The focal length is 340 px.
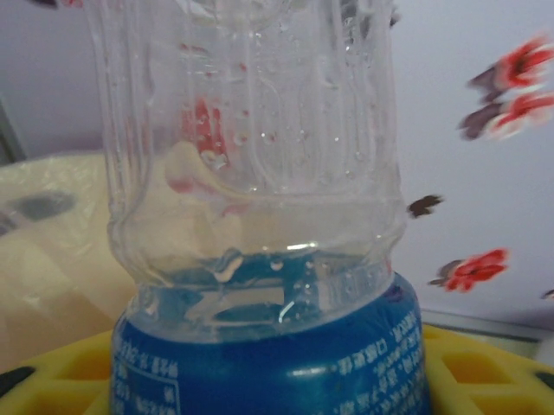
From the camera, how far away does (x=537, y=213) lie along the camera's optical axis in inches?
15.58

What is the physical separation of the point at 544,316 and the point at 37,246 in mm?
724

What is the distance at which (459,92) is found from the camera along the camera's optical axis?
0.292 m

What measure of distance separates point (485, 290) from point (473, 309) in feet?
0.215

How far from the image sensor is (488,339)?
55.8 cm

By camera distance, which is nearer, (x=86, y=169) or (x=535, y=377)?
(x=535, y=377)

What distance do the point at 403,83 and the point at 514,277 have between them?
1.254ft

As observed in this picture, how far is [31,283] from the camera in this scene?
19.5cm

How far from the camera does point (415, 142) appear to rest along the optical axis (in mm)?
332

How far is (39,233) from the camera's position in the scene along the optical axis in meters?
0.205

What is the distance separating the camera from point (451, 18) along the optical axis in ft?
0.818

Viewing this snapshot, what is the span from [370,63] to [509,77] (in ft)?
0.383

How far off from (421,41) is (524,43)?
0.078 m

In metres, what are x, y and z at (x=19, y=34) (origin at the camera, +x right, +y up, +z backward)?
(-0.209, 0.141, -0.274)

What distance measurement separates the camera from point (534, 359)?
0.541 metres

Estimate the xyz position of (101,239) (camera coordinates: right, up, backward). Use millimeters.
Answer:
(-128, -23, -248)

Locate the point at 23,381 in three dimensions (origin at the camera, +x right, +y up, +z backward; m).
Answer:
(-0.046, -0.032, -0.062)

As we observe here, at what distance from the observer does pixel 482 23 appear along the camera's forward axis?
0.251m

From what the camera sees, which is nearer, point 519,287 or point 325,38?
point 325,38

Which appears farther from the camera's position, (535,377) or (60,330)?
(60,330)

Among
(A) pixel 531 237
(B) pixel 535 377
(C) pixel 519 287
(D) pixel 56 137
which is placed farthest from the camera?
(C) pixel 519 287

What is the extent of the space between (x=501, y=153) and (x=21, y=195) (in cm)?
41.2

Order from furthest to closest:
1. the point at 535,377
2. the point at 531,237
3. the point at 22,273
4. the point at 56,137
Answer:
the point at 531,237 > the point at 56,137 > the point at 22,273 > the point at 535,377
